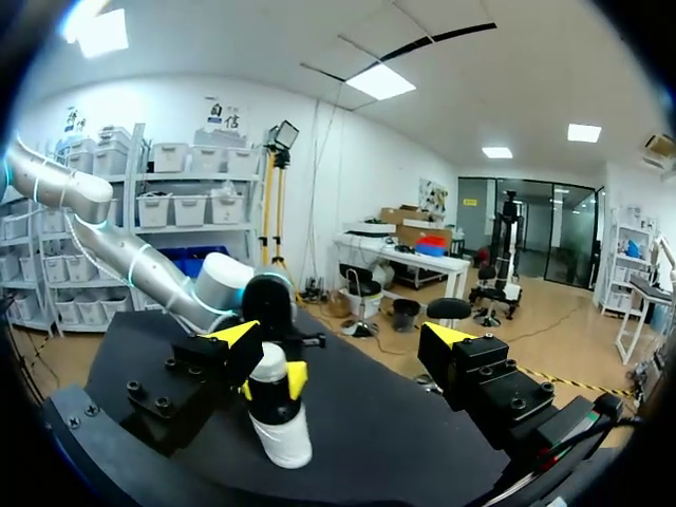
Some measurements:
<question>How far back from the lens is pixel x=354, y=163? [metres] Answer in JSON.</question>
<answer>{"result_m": 2.69}</answer>
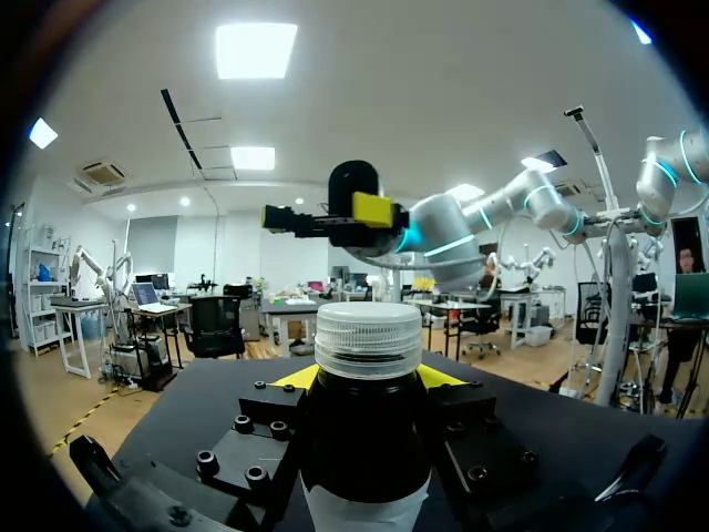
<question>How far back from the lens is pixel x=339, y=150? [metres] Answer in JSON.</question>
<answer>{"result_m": 2.03}</answer>
